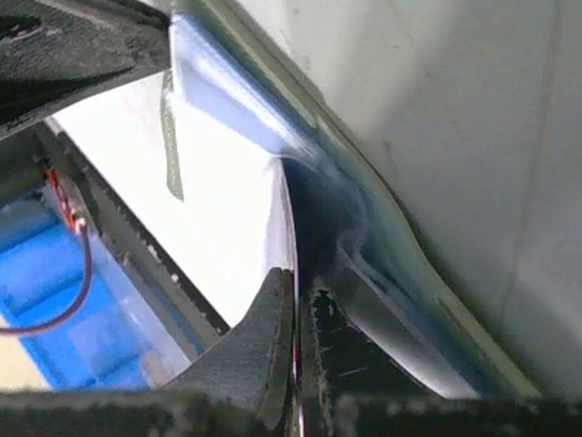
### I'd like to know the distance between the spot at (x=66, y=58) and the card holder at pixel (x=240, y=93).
5.1 cm

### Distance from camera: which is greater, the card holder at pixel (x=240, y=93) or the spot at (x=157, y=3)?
The spot at (x=157, y=3)

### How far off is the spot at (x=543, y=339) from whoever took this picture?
10.7 cm

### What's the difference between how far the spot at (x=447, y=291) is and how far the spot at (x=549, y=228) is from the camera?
2.8 cm

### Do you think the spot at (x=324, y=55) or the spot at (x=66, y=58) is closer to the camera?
The spot at (x=324, y=55)

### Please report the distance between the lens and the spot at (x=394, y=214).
12.2 cm

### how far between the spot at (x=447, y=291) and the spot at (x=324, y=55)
5.1 cm

